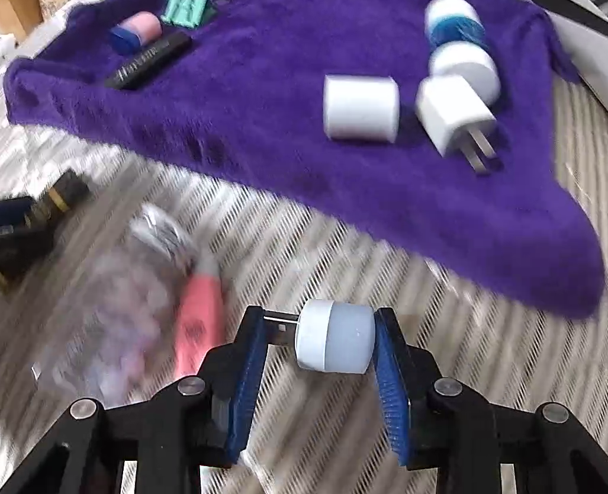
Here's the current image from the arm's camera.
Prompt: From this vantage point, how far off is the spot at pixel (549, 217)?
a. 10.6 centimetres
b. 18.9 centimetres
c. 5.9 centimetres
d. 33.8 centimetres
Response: a

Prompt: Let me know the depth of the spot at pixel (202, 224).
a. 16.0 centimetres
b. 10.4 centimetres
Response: a

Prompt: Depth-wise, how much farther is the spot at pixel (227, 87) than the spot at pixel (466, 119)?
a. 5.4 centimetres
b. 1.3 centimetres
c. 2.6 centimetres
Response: a

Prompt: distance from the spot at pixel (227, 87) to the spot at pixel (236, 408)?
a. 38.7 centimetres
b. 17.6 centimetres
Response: b

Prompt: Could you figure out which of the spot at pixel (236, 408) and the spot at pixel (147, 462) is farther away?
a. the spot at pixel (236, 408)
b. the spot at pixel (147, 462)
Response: a

